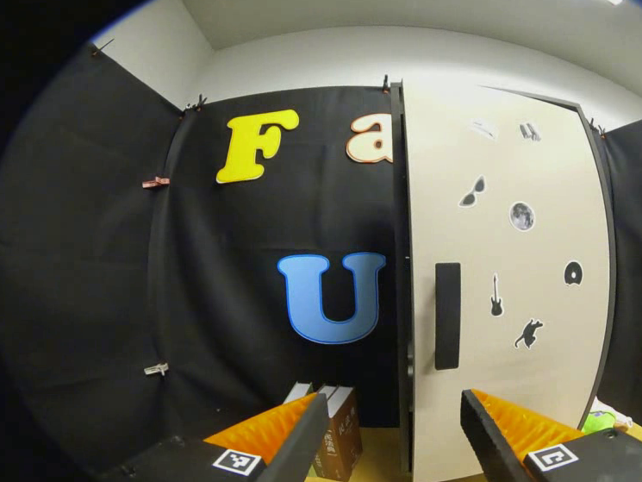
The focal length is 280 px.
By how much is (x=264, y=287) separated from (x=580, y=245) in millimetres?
817

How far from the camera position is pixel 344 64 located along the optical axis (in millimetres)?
918

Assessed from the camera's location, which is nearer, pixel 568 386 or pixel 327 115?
pixel 568 386

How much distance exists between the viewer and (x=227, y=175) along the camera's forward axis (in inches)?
35.33

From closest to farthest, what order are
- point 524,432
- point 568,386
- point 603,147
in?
point 524,432, point 568,386, point 603,147

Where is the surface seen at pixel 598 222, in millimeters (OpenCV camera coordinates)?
(426, -50, 267)

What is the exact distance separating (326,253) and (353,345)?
329 mm

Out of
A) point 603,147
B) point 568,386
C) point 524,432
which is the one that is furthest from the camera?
point 603,147

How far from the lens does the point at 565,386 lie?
9.85 inches

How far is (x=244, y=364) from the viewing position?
810 millimetres

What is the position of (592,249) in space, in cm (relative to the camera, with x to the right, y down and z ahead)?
(40.8, 0.2, 26.8)

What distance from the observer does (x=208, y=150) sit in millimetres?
929

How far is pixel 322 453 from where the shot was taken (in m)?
0.435

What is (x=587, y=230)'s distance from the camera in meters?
0.274

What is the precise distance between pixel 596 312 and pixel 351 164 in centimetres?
80.3

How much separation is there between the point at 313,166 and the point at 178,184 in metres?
0.501

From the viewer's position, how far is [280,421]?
0.348 feet

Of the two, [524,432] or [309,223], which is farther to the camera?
[309,223]

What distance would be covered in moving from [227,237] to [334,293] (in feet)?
1.327

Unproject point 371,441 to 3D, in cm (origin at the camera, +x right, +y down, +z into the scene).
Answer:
(10.7, 67.6, 60.7)

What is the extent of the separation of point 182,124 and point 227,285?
0.762 m

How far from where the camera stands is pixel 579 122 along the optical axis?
11.37 inches
